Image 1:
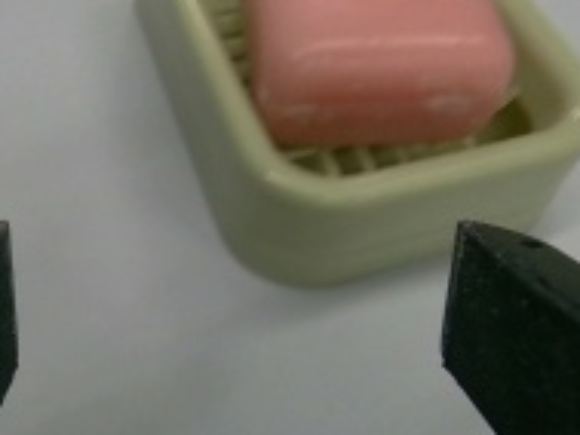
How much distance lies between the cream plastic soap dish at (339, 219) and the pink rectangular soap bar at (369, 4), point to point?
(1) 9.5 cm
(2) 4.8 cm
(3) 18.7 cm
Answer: 2
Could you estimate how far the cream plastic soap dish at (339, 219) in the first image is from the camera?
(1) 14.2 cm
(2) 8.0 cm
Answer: 1
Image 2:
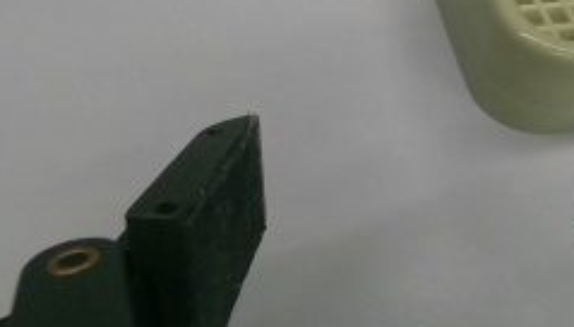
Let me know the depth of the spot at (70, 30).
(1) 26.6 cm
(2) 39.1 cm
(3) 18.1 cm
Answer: 3
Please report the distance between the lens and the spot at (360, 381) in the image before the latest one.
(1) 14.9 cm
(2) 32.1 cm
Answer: 1
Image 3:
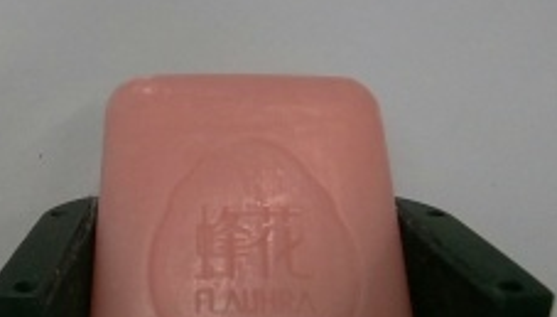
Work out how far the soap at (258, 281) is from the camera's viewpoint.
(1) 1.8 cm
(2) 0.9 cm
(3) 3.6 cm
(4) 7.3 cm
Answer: 4
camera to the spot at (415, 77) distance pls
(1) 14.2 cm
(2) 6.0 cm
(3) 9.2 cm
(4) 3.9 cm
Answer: 1
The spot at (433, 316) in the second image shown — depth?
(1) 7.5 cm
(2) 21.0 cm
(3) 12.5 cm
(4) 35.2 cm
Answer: 3
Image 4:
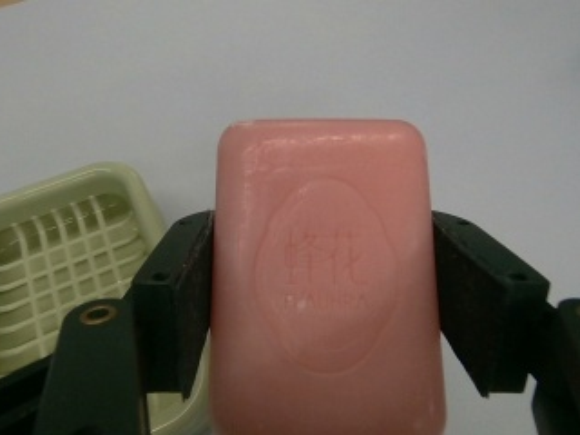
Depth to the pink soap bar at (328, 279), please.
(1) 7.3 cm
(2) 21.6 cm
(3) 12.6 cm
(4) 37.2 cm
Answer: 1
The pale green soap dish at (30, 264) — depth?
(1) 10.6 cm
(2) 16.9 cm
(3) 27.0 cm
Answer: 2
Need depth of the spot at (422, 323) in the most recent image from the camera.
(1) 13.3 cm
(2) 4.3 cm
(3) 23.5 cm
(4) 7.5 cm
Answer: 4
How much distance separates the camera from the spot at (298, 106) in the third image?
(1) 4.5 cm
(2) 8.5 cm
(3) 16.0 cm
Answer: 2
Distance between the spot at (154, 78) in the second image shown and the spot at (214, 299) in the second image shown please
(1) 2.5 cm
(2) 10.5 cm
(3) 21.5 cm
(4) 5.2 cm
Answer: 2
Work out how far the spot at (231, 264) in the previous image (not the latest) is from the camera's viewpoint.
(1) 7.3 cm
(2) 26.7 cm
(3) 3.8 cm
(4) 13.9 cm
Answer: 1
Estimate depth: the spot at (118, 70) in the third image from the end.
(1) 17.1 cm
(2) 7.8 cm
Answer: 1
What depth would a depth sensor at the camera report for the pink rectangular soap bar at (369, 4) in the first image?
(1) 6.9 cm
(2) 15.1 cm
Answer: 2
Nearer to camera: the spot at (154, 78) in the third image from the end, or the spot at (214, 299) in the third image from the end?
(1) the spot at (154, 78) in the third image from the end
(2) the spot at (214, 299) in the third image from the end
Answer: 2
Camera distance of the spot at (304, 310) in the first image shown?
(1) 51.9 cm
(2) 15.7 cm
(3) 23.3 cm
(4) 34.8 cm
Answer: 2
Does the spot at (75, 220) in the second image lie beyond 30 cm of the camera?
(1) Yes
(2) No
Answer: 2
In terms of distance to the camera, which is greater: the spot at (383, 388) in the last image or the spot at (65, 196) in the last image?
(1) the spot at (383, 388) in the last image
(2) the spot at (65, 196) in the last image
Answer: 2
